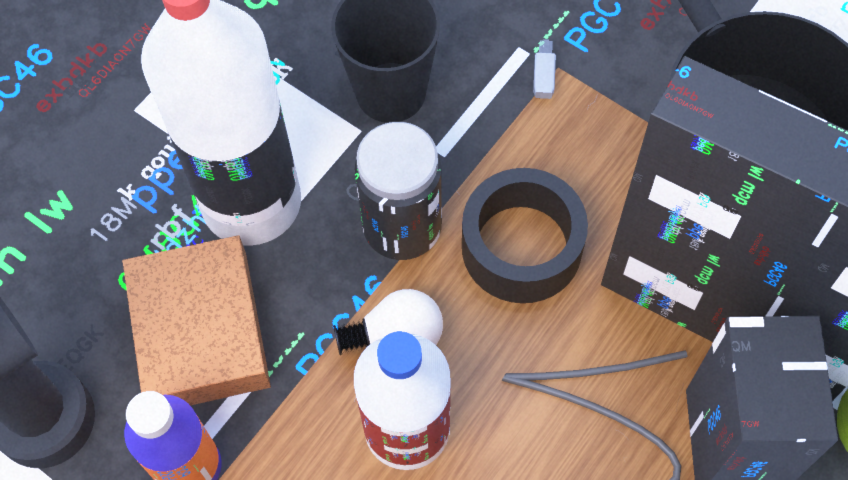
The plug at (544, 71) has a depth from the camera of 112.7 centimetres.
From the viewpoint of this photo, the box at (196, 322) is 100.8 centimetres away.
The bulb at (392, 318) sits 98.9 centimetres from the camera.
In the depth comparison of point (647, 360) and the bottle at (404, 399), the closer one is the bottle at (404, 399).
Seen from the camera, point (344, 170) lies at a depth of 110.7 centimetres.
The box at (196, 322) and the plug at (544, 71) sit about 38.1 centimetres from each other.
